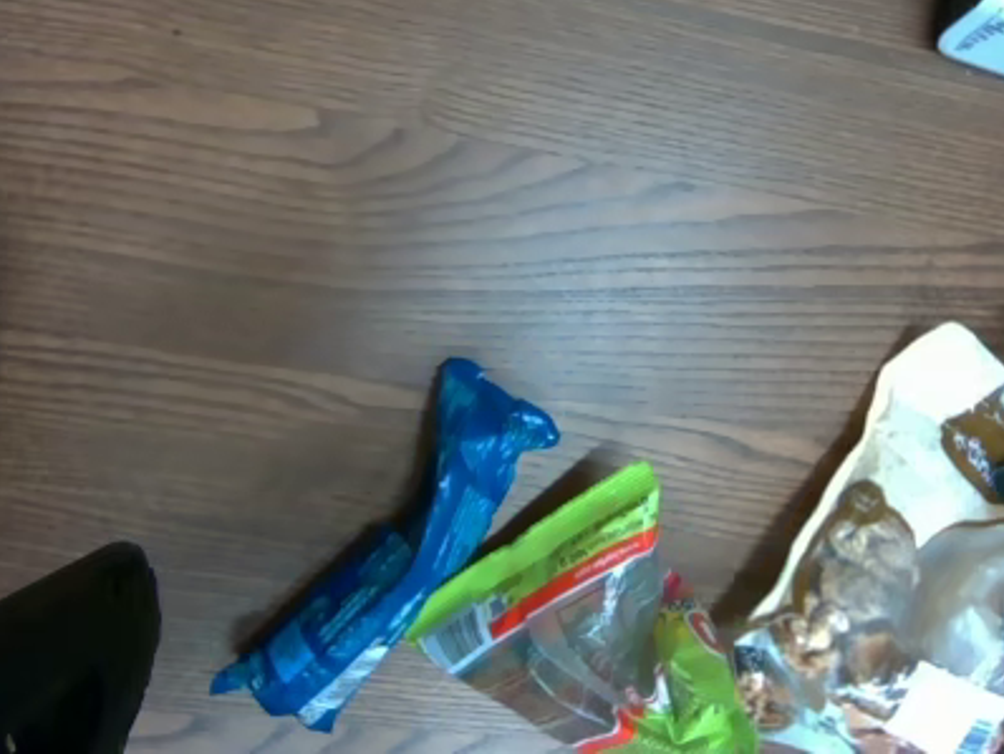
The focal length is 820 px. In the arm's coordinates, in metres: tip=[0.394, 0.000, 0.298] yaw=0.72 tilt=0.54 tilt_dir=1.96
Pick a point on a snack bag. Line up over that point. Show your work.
Snack bag: at (563, 626)
Spot straight below the gripper: (455, 406)
Offset right in the picture ≈ 0.046 m
Offset up in the picture ≈ -0.091 m
Picture right, in the arm's axes = (cos(yaw), sin(yaw)) = (cos(0.72), sin(0.72)) = (0.752, 0.659)
Picture up, in the arm's axes = (-sin(yaw), cos(yaw)) = (-0.659, 0.752)
Move = offset right × picture right + offset up × picture up = 0.046 × (0.752, 0.659) + (-0.091) × (-0.659, 0.752) = (0.095, -0.038) m
Target = tip + move = (0.394, 0.000) + (0.095, -0.038) = (0.489, -0.038) m
Distance to move = √(0.095² + (-0.038)²) = 0.102 m
Lined up before the move (within 0.02 m)? 0.102 ≥ 0.02, so no
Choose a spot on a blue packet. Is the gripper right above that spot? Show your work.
Blue packet: at (306, 667)
Spot straight below the gripper: (455, 406)
Offset right in the picture ≈ -0.060 m
Offset up in the picture ≈ -0.108 m
Picture right, in the arm's axes = (cos(yaw), sin(yaw)) = (cos(0.72), sin(0.72)) = (0.752, 0.659)
Picture up, in the arm's axes = (-sin(yaw), cos(yaw)) = (-0.659, 0.752)
Move = offset right × picture right + offset up × picture up = -0.060 × (0.752, 0.659) + (-0.108) × (-0.659, 0.752) = (0.026, -0.121) m
Target = tip + move = (0.394, 0.000) + (0.026, -0.121) = (0.420, -0.121) m
Distance to move = √(0.026² + (-0.121)²) = 0.124 m
Lined up (within 0.02 m)? 0.124 ≥ 0.02, so no
